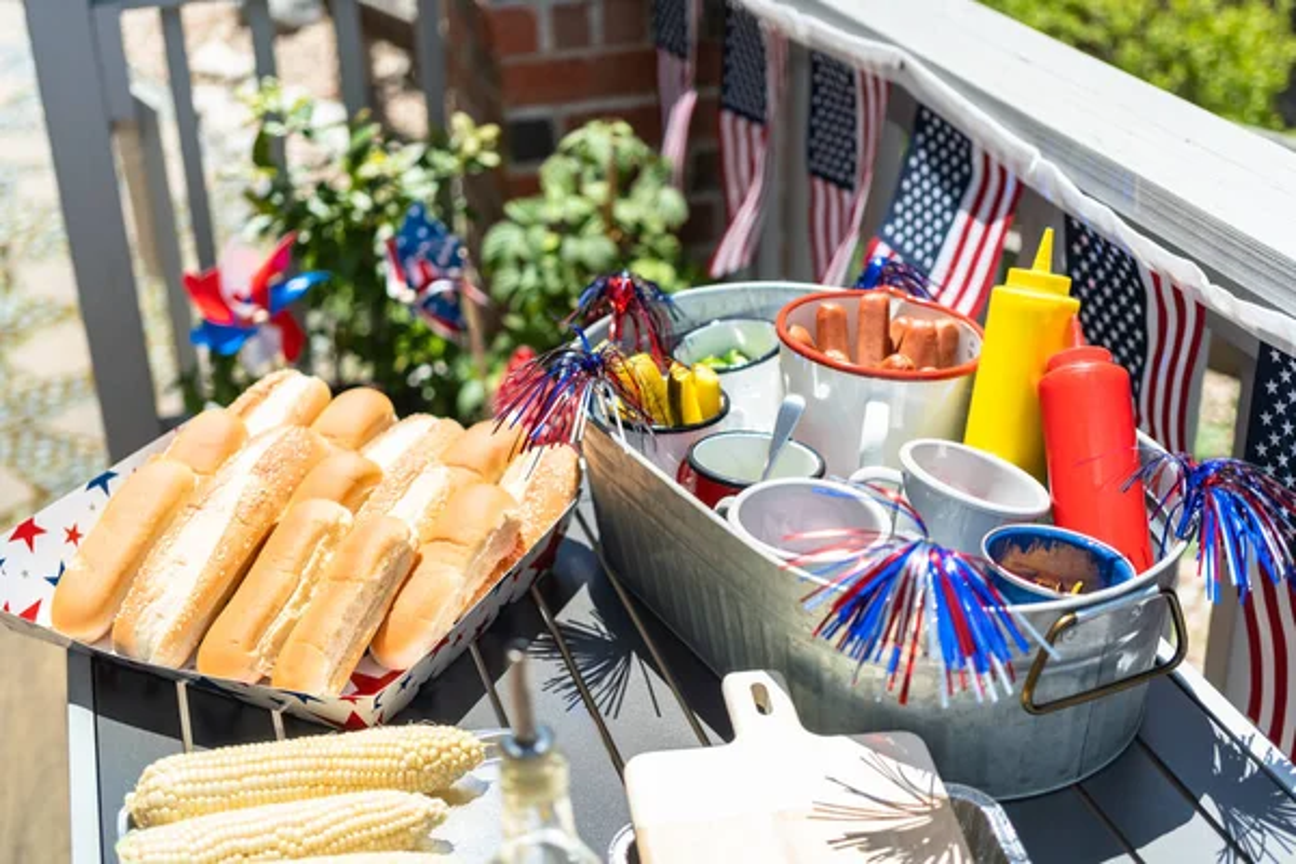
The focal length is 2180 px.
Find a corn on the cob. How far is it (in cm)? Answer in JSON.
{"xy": [303, 770], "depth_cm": 120.5}
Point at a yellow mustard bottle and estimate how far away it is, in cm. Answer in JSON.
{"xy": [1020, 361], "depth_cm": 130.7}
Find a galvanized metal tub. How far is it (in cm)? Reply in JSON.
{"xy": [841, 690], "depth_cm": 123.3}
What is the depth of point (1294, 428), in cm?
131.7
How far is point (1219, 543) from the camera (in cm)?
123.1
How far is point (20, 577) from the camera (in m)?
1.388
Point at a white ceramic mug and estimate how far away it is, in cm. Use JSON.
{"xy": [962, 491], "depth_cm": 128.7}
